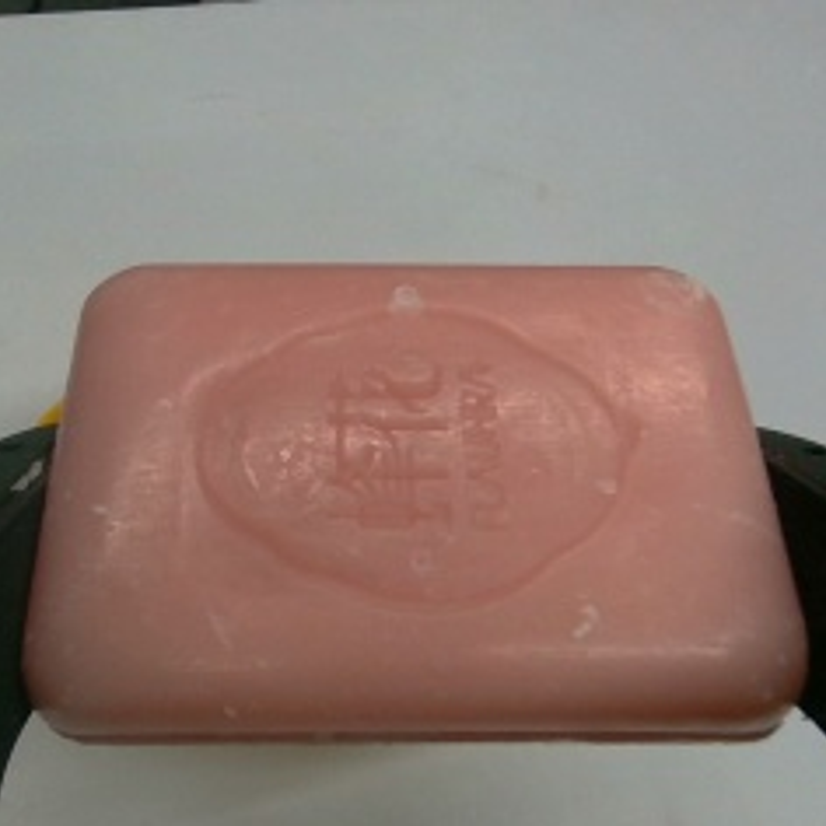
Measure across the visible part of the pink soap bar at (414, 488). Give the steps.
Real size ≈ 5.0 cm
Edges: (414, 267), (414, 736)
Apparent size = 736 - 267 = 469 px
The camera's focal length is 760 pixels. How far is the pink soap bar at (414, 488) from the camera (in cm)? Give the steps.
Depth = focal length × real size / apparent size = 760 × 5.0 / 469 = 8.1 cm
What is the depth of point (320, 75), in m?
0.305
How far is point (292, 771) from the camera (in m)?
0.187
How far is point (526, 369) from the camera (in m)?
0.082
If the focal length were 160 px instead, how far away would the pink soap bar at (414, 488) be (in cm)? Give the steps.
Depth = focal length × real size / apparent size = 160 × 5.0 / 469 = 1.7 cm
